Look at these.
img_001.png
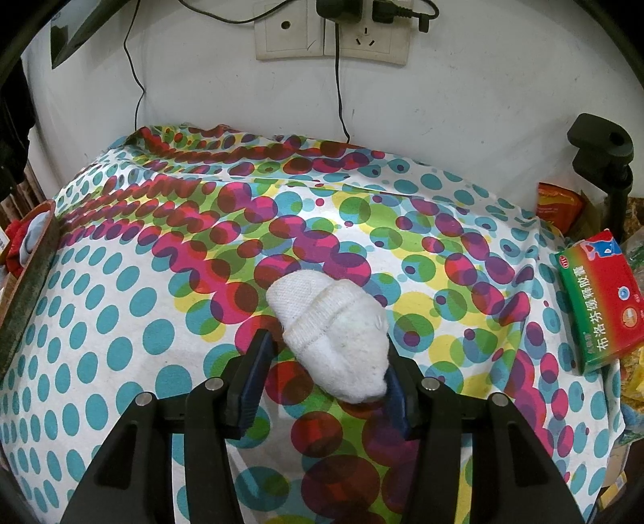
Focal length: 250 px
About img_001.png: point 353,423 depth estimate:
0.102 meters
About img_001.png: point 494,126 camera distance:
0.176 meters
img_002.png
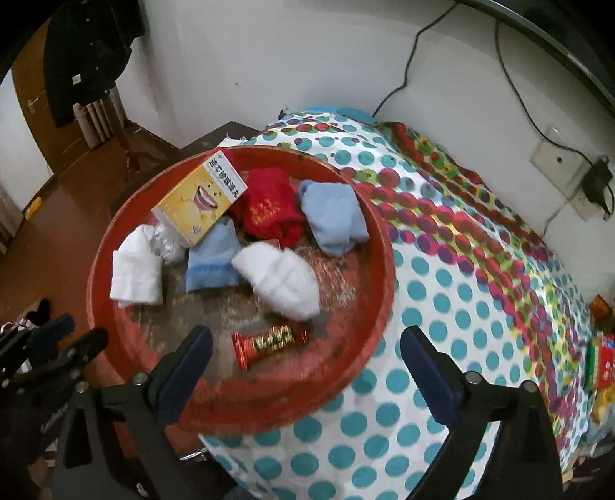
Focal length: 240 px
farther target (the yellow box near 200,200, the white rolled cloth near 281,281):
the yellow box
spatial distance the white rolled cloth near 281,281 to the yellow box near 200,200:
0.108 meters
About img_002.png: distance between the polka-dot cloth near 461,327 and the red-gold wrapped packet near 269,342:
0.207 meters
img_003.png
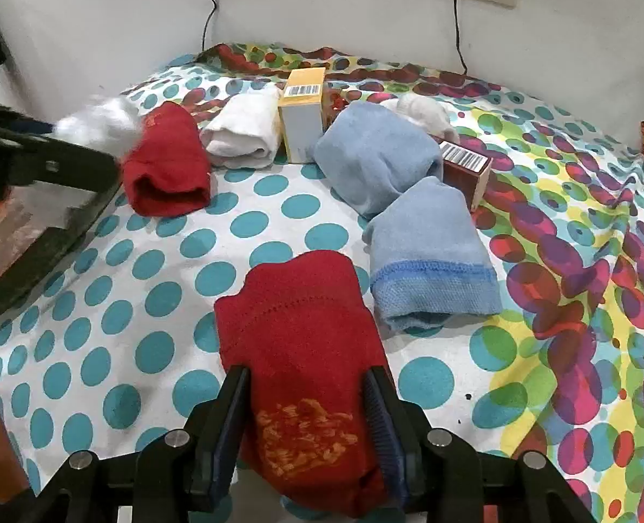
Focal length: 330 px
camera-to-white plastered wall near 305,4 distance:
0.353 meters
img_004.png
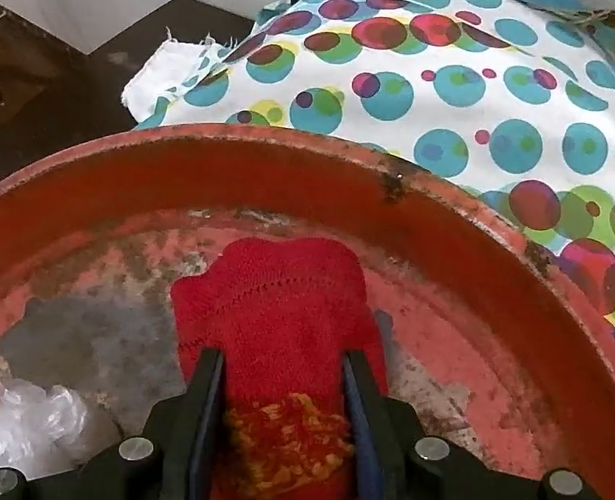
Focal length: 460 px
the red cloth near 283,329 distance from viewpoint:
0.114 meters
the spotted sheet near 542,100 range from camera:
0.185 meters
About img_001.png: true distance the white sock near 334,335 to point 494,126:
0.262 meters
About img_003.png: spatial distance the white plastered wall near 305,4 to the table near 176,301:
0.418 meters
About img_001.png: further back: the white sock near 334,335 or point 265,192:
point 265,192
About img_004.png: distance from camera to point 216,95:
0.210 meters
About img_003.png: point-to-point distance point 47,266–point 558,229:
0.376 meters
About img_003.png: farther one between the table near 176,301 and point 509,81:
point 509,81
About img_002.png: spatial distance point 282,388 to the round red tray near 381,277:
0.130 meters
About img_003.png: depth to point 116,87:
0.632 meters
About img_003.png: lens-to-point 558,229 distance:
0.183 meters
